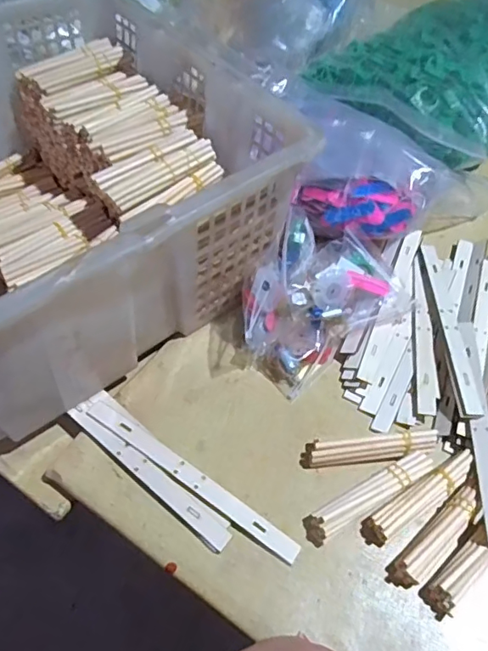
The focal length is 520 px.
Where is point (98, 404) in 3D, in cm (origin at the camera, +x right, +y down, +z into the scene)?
(-12.1, 6.5, 43.4)

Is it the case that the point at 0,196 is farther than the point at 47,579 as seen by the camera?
No

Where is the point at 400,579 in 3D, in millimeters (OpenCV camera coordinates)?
(112, 181, 368)

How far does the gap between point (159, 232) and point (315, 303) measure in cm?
18.9

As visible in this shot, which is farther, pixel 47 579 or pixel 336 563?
pixel 47 579

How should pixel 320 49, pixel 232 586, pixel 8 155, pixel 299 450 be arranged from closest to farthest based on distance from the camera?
1. pixel 232 586
2. pixel 299 450
3. pixel 8 155
4. pixel 320 49

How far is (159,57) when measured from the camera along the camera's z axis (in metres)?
0.503

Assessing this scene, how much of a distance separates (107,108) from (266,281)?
0.721ft

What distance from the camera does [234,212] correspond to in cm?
38.2

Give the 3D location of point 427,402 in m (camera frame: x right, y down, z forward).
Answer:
(0.156, 0.065, 0.438)

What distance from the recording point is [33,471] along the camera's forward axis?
420 millimetres

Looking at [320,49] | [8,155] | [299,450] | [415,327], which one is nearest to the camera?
[299,450]

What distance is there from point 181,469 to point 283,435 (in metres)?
0.089

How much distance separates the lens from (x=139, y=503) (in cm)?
39.2

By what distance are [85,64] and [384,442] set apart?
45.8cm

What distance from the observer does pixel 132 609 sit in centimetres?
94.8

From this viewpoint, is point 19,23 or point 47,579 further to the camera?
point 47,579

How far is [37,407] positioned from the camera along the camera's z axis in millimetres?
406

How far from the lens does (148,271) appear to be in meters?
0.364

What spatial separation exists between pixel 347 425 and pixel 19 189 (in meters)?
0.398

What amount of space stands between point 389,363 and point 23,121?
449 mm

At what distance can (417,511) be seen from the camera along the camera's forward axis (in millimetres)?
385

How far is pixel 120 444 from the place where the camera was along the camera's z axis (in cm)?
41.2
